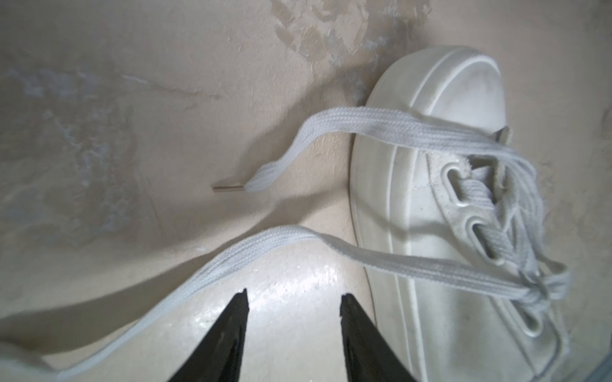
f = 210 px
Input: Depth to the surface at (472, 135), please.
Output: 4.3 inches
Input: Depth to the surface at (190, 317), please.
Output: 4.9 inches
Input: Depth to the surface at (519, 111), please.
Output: 8.5 inches
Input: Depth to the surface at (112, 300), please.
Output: 4.4 inches
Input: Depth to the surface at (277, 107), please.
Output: 5.1 inches
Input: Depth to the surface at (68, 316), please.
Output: 4.1 inches
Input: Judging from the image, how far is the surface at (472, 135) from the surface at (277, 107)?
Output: 4.1 inches
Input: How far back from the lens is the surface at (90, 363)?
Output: 4.3 inches
